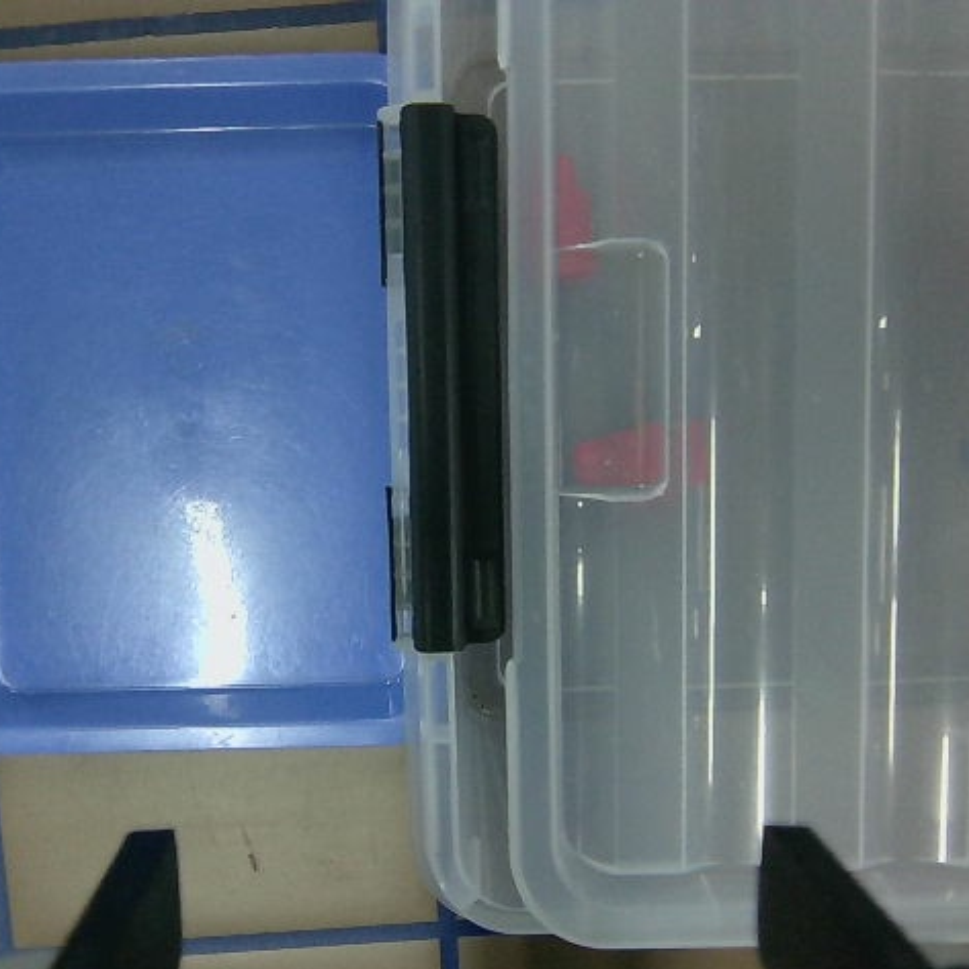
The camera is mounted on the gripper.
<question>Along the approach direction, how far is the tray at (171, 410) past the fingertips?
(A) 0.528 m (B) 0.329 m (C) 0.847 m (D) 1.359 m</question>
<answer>(B) 0.329 m</answer>
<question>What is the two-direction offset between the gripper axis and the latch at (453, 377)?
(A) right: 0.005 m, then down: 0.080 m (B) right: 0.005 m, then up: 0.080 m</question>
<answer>(B) right: 0.005 m, then up: 0.080 m</answer>
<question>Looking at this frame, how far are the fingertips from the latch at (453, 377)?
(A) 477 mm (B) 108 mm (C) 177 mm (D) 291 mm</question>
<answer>(C) 177 mm</answer>
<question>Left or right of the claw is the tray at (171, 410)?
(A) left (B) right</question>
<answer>(A) left</answer>
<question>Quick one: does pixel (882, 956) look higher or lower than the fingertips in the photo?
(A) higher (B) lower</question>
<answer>(B) lower</answer>
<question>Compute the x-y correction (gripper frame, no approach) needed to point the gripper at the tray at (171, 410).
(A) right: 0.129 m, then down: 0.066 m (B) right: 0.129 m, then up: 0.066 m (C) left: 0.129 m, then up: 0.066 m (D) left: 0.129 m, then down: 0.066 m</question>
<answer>(C) left: 0.129 m, then up: 0.066 m</answer>
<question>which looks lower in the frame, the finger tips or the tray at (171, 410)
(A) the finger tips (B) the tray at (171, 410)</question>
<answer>(A) the finger tips</answer>
